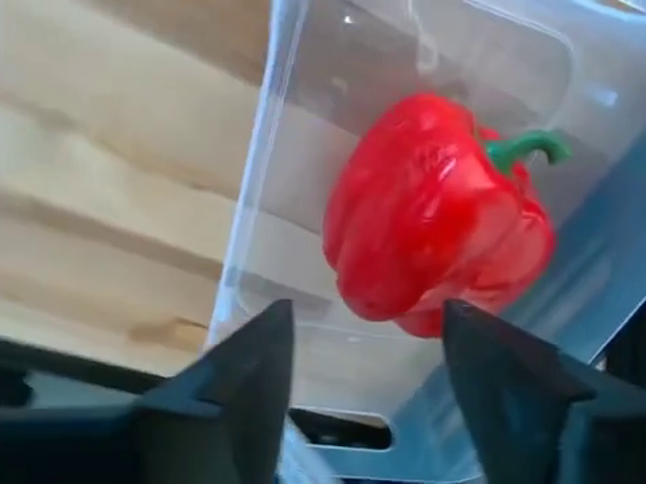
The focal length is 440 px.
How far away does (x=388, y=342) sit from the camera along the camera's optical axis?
10.21 inches

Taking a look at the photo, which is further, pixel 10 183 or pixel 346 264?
pixel 10 183

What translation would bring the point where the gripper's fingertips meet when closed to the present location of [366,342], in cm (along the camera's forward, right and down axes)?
(14.9, 1.2, 4.0)

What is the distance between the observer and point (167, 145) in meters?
0.18

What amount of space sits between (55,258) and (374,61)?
17.4 centimetres

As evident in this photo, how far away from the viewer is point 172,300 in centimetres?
23.1

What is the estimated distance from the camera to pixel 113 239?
0.685 feet

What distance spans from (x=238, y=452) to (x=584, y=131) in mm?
200

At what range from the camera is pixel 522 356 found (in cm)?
7.3

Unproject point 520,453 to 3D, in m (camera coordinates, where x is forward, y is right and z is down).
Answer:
(0.071, 0.033, 0.035)

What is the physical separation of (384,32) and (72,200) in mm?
152

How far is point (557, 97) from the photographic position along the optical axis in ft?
0.60

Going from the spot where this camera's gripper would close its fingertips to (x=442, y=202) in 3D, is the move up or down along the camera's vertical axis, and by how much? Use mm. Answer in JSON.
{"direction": "up", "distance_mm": 30}

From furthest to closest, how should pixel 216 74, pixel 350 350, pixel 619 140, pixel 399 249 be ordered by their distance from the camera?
pixel 350 350
pixel 619 140
pixel 216 74
pixel 399 249

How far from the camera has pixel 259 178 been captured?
19.6 centimetres

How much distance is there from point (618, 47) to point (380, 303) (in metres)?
0.14

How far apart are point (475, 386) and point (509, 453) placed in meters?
0.01

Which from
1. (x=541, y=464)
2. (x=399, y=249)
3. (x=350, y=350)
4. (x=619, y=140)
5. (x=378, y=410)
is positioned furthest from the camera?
(x=378, y=410)

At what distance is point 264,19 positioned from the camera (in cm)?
16.1

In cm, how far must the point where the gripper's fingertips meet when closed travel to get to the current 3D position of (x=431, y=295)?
3.4

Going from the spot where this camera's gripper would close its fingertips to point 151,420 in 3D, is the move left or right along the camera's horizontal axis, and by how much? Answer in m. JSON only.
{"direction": "left", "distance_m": 0.028}

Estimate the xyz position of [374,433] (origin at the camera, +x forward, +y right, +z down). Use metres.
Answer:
(0.302, 0.036, 0.133)

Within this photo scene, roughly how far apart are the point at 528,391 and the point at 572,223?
0.18 meters

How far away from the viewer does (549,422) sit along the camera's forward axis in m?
0.06

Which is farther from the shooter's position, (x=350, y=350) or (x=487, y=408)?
(x=350, y=350)

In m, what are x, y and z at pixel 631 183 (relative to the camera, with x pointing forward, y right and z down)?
(0.194, 0.142, -0.027)

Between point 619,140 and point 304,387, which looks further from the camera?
point 304,387
